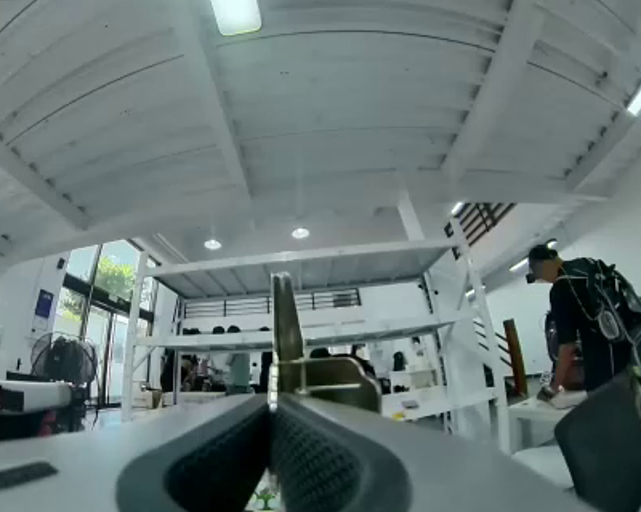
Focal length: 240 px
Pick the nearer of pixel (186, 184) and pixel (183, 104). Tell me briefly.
Should be pixel (183, 104).

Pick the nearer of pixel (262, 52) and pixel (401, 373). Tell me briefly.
Should be pixel (262, 52).

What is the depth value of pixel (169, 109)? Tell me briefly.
Its depth is about 1.34m.

